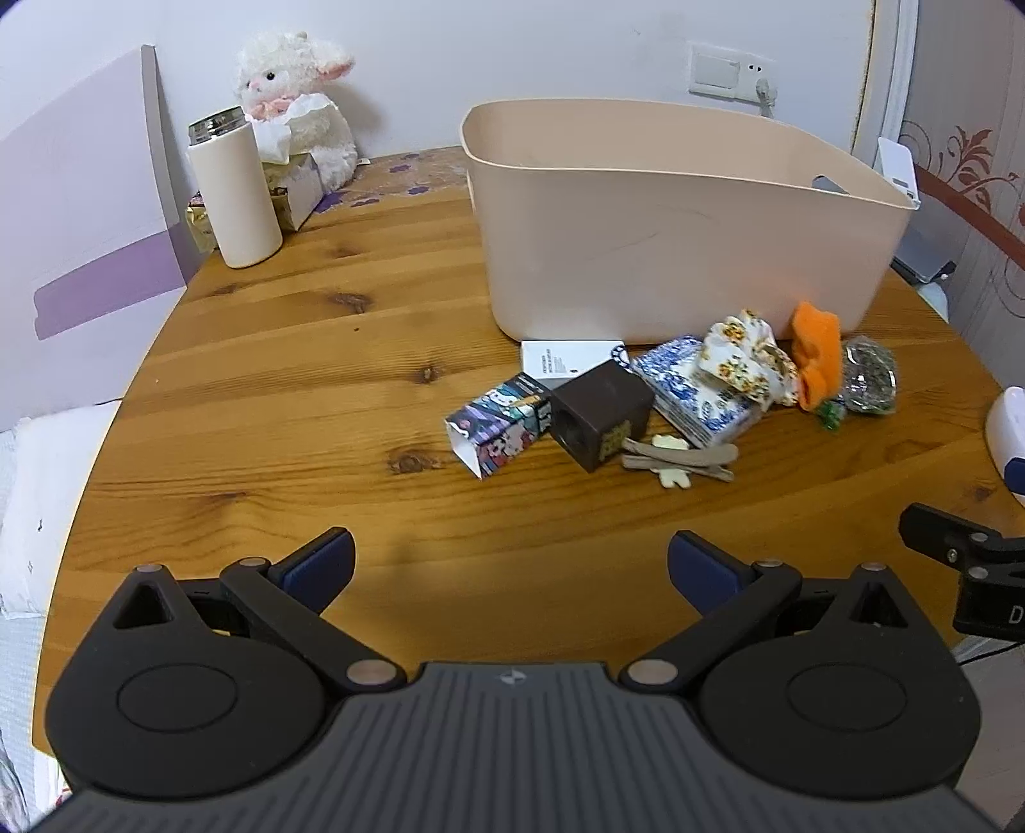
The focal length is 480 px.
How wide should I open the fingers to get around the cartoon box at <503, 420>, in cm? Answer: Approximately 3.3 cm
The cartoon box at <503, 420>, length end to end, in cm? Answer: Approximately 5.3 cm
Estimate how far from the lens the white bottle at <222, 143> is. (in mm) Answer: Approximately 301 mm
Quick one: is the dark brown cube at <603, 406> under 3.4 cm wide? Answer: No
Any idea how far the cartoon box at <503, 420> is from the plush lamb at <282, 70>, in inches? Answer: Approximately 20.2 in
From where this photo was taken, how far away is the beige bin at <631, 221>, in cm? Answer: Approximately 20.8 cm
